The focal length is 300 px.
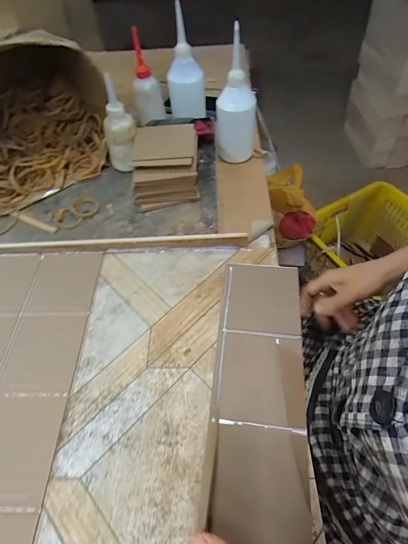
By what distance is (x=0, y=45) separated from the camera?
40.3 centimetres

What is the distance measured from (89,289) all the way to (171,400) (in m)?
0.205

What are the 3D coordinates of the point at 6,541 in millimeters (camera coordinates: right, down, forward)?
(-189, 258, 284)

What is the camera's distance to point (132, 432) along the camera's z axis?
33.5 cm

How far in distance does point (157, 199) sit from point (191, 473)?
40.0 cm

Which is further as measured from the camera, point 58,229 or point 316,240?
point 316,240

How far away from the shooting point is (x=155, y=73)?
3.009 feet

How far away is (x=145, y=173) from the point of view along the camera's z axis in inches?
19.41

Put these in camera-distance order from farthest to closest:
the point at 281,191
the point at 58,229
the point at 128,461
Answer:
the point at 281,191 > the point at 58,229 > the point at 128,461

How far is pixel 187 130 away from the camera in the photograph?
541mm

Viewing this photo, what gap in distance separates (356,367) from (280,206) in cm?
57.2

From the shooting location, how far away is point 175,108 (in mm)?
649

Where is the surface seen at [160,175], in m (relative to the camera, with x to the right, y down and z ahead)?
(-0.071, -0.160, 0.491)

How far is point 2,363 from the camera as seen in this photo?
0.386 metres

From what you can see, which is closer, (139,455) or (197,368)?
(139,455)

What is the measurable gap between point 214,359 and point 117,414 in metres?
0.130

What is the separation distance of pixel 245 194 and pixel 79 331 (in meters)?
0.361

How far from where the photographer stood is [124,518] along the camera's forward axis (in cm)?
29.3

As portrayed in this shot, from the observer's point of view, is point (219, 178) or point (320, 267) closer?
point (219, 178)

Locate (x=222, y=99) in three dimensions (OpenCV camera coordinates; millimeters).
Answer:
(31, -286, 493)

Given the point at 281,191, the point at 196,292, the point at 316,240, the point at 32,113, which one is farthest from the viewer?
the point at 316,240

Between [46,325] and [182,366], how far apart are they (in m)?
0.200

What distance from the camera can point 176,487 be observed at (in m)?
0.305
